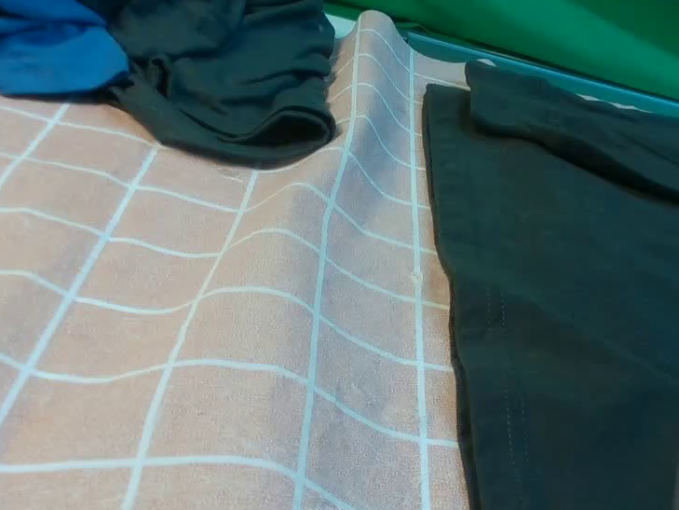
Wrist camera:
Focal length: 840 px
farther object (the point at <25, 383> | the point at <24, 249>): The point at <24, 249>
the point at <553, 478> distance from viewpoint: 29 cm
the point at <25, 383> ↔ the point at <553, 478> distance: 18 cm
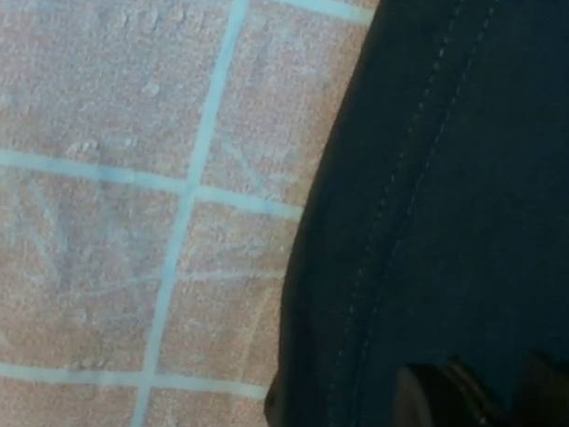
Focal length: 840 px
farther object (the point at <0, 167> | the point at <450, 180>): The point at <450, 180>
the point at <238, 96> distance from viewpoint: 17 cm
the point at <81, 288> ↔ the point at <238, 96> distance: 5 cm
